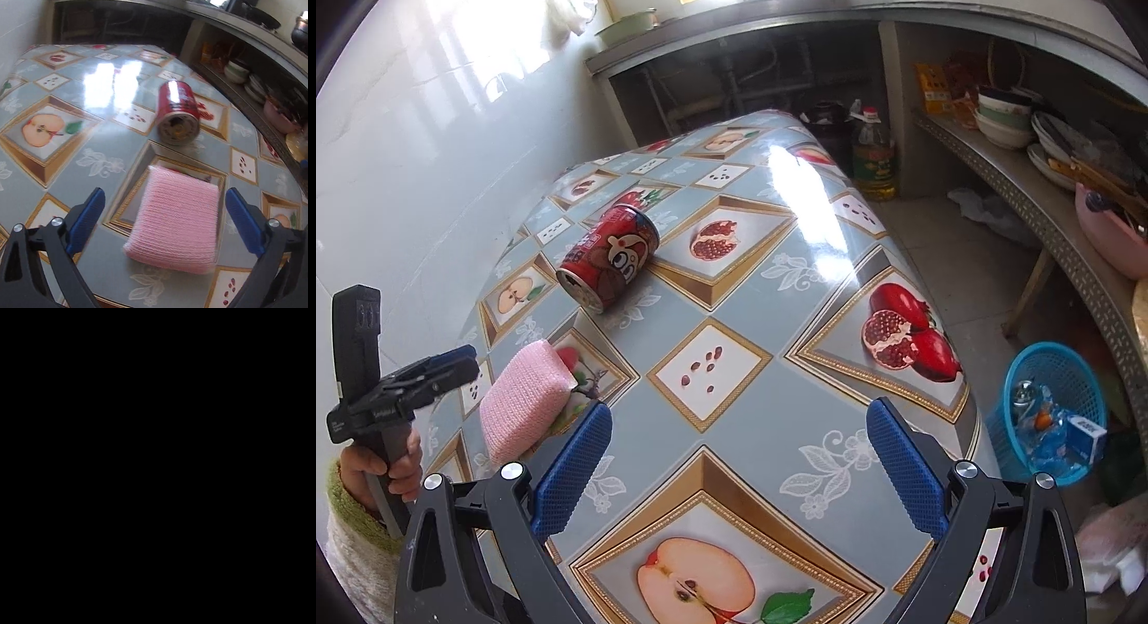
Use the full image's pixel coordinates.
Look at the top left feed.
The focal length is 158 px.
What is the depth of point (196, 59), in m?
0.989
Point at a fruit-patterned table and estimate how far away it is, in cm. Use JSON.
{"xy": [102, 134], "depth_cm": 21.0}
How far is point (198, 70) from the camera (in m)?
1.002
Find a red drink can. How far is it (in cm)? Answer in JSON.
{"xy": [179, 113], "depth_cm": 19.2}
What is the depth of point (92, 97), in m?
0.253
